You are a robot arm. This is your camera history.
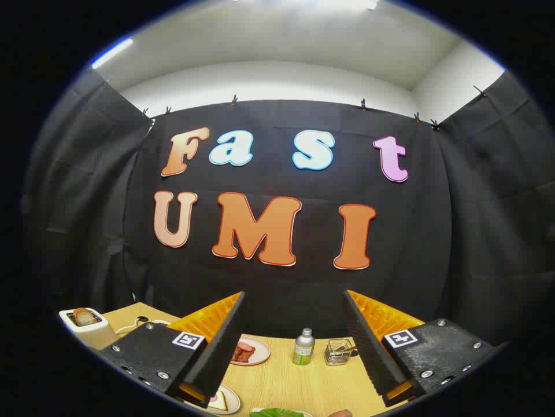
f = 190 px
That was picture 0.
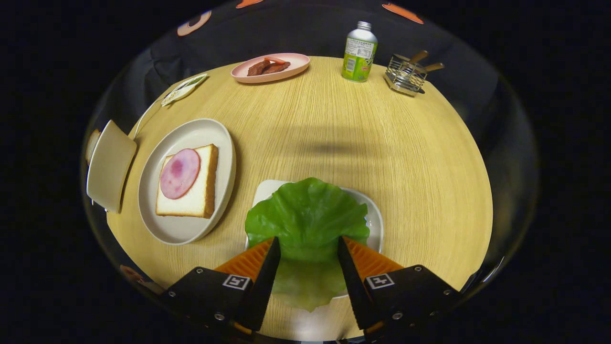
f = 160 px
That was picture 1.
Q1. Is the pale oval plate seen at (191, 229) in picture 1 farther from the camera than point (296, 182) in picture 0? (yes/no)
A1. no

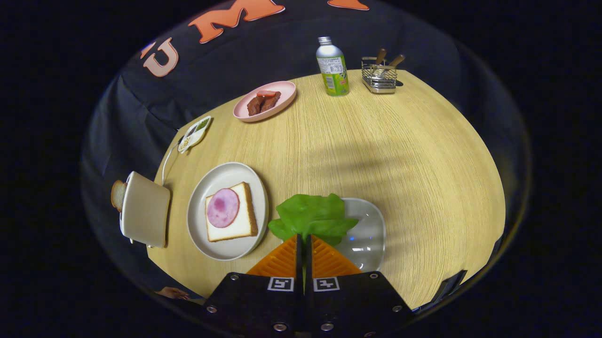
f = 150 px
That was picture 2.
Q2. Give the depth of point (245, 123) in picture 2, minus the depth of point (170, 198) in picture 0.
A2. -510 mm

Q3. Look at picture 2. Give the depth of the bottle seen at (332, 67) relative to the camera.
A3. 251 mm

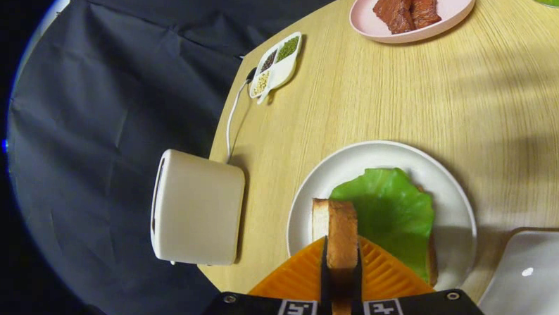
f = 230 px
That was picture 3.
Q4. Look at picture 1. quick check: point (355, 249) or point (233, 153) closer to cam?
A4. point (355, 249)

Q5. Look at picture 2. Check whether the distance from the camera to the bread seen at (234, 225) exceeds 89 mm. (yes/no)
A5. yes

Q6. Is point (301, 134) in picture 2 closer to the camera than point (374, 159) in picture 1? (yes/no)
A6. no

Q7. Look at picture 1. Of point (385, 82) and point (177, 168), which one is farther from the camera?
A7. point (385, 82)

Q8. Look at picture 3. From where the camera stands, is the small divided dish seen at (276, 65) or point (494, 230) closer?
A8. point (494, 230)

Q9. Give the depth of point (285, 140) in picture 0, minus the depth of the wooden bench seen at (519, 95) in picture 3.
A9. 769 mm

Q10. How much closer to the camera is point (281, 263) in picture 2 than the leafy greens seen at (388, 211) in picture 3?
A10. 80 mm

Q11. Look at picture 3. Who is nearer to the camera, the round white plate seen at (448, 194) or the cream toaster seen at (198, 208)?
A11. the round white plate

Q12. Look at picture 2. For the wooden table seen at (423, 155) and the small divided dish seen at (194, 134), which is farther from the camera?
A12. the small divided dish

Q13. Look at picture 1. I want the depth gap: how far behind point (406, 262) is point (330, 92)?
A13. 117 mm

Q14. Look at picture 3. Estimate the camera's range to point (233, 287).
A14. 406 mm

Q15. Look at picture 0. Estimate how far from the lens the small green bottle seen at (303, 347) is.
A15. 389 mm

